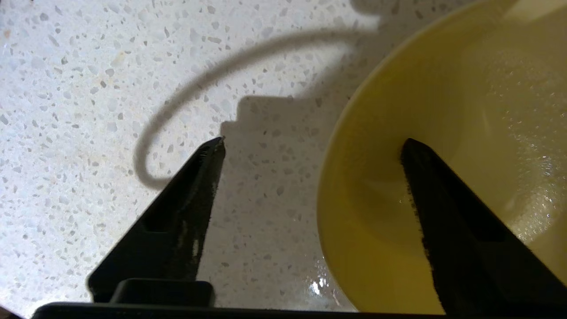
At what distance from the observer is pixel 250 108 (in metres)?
0.130

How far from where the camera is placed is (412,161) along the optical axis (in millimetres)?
106

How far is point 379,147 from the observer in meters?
0.118

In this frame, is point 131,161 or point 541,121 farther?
point 131,161

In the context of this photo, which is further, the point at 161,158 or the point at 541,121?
the point at 161,158

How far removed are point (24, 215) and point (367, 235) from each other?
184 millimetres

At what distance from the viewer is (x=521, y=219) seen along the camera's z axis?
0.410ft

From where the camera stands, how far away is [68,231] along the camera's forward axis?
160mm

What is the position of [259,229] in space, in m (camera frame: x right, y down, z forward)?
(-0.012, 0.033, 0.149)

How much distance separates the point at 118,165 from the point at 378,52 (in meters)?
0.134

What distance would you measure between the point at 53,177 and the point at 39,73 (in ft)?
0.174

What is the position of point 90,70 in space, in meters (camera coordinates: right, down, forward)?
(-0.089, -0.045, 0.131)

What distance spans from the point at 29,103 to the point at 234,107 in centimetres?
10.2

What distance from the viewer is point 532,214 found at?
12.3 cm

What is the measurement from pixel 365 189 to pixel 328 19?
0.239 feet

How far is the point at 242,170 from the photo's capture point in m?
0.140

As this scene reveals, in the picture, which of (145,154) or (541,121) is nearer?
(541,121)

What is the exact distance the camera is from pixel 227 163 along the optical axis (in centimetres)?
13.9

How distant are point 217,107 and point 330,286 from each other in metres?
0.111

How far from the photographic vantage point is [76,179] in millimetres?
149

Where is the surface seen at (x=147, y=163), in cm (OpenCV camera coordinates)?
(-6.7, -0.2, 14.3)
